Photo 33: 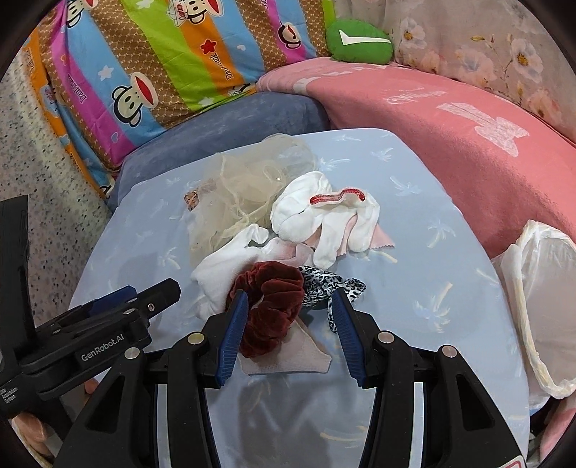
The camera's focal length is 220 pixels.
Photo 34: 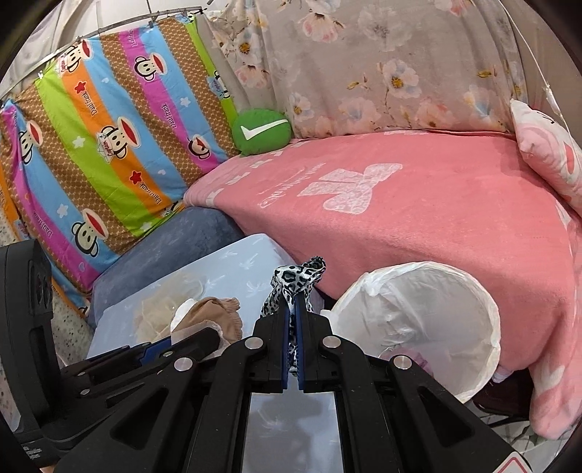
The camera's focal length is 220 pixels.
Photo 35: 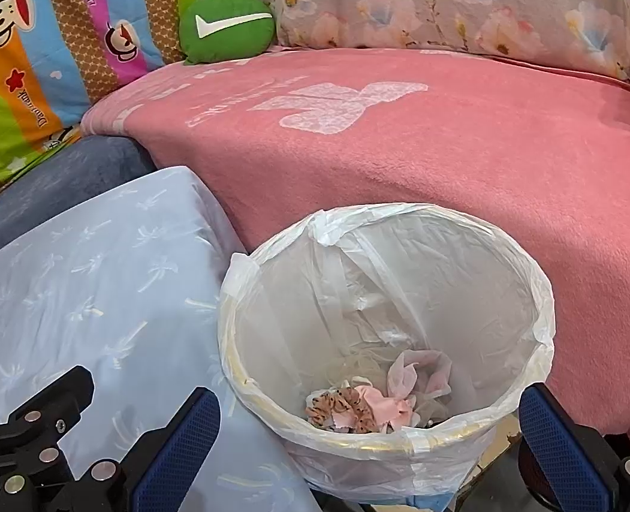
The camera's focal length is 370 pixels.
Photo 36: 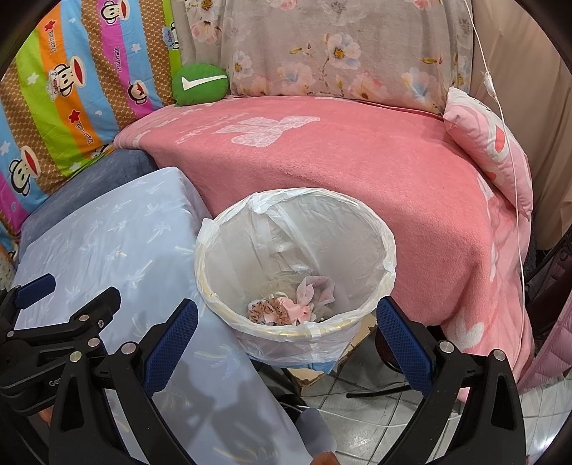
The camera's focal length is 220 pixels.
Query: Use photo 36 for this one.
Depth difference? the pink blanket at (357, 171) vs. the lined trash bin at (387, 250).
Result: 0.094 m
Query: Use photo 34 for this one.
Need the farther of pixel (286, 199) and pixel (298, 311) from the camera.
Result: pixel (286, 199)
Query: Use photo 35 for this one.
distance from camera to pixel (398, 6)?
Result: 0.845 m
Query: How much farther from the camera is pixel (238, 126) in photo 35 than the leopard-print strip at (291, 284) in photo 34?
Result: 0.406 m
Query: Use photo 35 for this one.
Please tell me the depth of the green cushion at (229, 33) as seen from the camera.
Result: 1.113 m
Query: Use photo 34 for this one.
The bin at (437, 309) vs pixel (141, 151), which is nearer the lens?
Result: the bin at (437, 309)
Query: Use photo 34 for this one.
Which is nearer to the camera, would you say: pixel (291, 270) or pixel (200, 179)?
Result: pixel (291, 270)
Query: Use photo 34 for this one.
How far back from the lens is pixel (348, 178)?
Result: 0.586 m
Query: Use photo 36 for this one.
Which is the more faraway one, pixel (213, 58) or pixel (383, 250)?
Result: pixel (213, 58)
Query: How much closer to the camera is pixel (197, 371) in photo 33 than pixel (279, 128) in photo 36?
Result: 0.459 m
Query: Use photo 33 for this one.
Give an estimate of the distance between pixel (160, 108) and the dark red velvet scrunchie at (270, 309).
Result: 0.920 m
